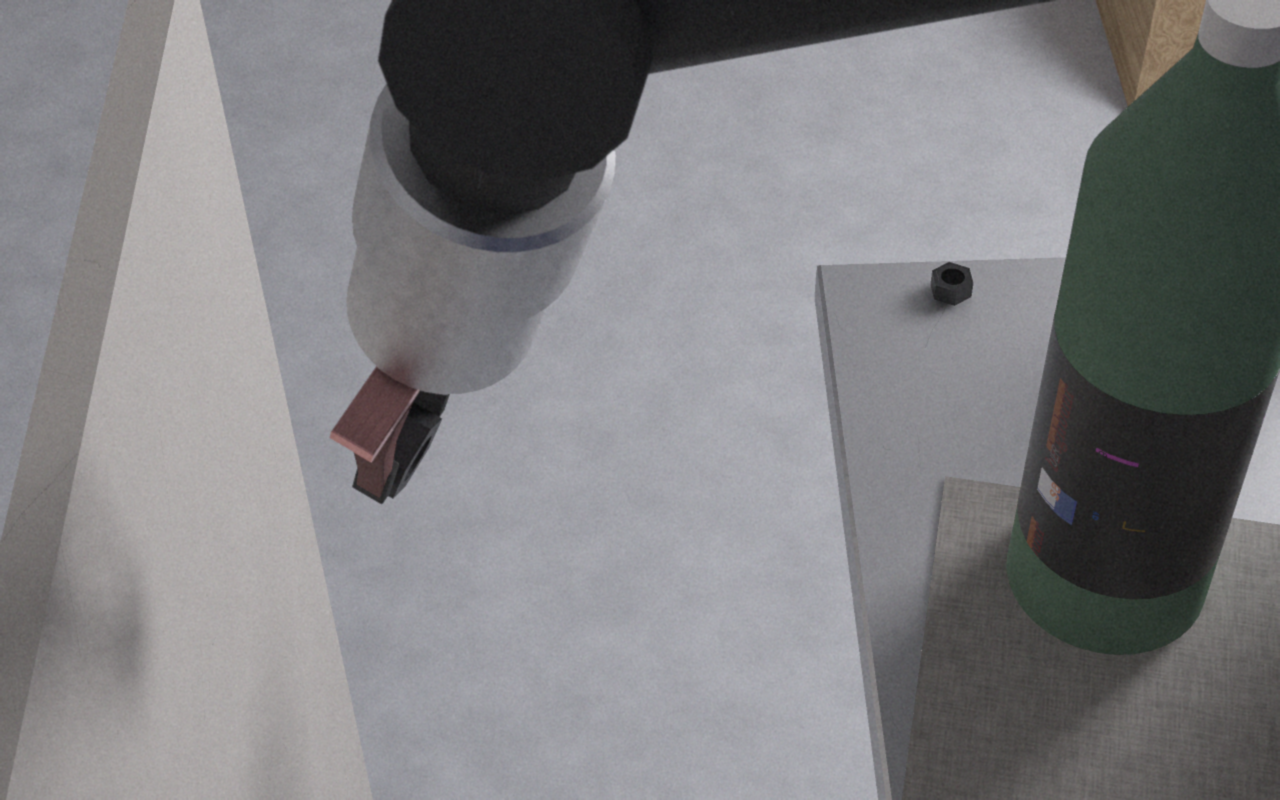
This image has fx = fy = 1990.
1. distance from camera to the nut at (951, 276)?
roughly 1016 mm
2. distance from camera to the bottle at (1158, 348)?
roughly 724 mm
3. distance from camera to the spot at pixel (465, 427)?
roughly 2159 mm
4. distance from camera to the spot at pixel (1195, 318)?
roughly 709 mm
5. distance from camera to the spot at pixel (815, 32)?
roughly 493 mm
